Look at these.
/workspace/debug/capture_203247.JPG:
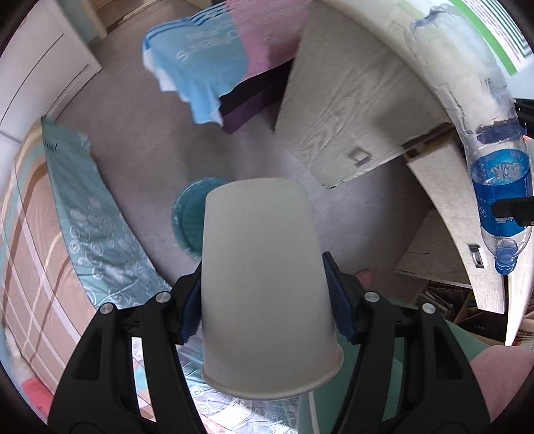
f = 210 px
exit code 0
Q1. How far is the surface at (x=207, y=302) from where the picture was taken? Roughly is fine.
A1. The depth is 9 cm.

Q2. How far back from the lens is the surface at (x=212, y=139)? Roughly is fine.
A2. It's about 84 cm away.

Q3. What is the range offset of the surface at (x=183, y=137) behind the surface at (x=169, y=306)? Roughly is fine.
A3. The surface at (x=183, y=137) is farther by 75 cm.

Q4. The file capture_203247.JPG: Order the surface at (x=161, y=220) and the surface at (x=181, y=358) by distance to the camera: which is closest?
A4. I'd say the surface at (x=181, y=358).

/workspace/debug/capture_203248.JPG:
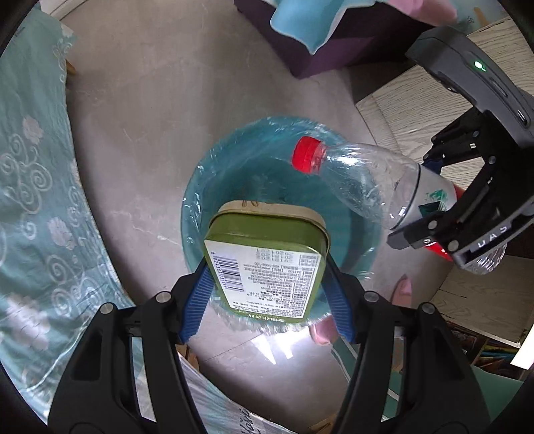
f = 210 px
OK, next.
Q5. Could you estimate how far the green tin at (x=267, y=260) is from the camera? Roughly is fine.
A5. 9 cm, roughly.

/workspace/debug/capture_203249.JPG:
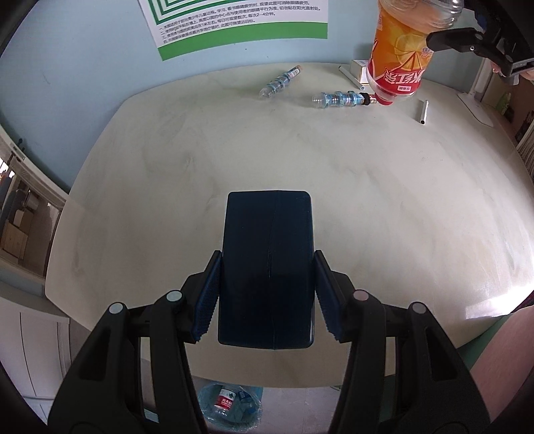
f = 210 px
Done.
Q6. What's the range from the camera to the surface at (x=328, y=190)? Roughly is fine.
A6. Looks like 26 cm.

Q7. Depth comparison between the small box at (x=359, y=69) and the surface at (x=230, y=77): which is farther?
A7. The surface at (x=230, y=77) lies farther out.

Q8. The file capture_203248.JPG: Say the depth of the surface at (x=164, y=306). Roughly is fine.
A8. 7 cm, roughly.

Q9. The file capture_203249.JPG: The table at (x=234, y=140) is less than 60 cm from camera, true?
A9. Yes

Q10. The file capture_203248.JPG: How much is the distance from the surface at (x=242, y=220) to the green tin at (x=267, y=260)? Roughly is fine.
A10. Just about 2 cm.

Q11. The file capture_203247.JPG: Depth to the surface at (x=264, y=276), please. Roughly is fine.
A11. About 8 cm from the camera.

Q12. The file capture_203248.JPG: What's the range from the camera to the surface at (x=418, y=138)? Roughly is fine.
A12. The camera is 39 cm from the surface at (x=418, y=138).

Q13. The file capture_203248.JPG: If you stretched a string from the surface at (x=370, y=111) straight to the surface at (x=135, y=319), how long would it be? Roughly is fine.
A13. Best guess: 66 cm.

